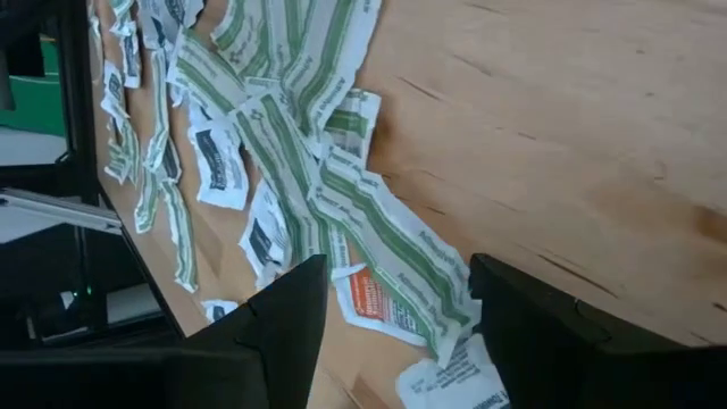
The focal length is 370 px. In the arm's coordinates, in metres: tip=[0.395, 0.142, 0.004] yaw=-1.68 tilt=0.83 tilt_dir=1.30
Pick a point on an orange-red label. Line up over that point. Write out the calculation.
Orange-red label: at (373, 298)
Spot straight below the gripper: (427, 258)
Error right in the picture: about -0.024 m
Error up in the picture: about -0.023 m
Picture right, in the arm's axes = (cos(yaw), sin(yaw)) = (cos(-1.68), sin(-1.68)) = (-0.109, -0.994)
Picture up, in the arm's axes = (-sin(yaw), cos(yaw)) = (0.994, -0.109)
Move = error right * picture right + error up * picture up = -0.024 * (-0.109, -0.994) + (-0.023) * (0.994, -0.109) = (-0.020, 0.026) m
Goal = tip + move = (0.395, 0.142) + (-0.020, 0.026) = (0.375, 0.168) m
Distance to move = sqrt((-0.020)^2 + 0.026^2) = 0.033 m
Lined up to begin with (within 0.02 m)? 0.033 >= 0.02, so no
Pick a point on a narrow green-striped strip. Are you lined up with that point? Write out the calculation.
Narrow green-striped strip: at (381, 232)
Spot straight below the gripper: (427, 258)
Error right in the picture: about -0.019 m
Error up in the picture: about 0.004 m
Picture right, in the arm's axes = (cos(yaw), sin(yaw)) = (cos(-1.68), sin(-1.68)) = (-0.109, -0.994)
Picture up, in the arm's axes = (-sin(yaw), cos(yaw)) = (0.994, -0.109)
Move = error right * picture right + error up * picture up = -0.019 * (-0.109, -0.994) + 0.004 * (0.994, -0.109) = (0.006, 0.018) m
Goal = tip + move = (0.395, 0.142) + (0.006, 0.018) = (0.401, 0.160) m
Distance to move = sqrt(0.006^2 + 0.018^2) = 0.019 m
Lined up (within 0.02 m)? 0.019 < 0.02, so yes
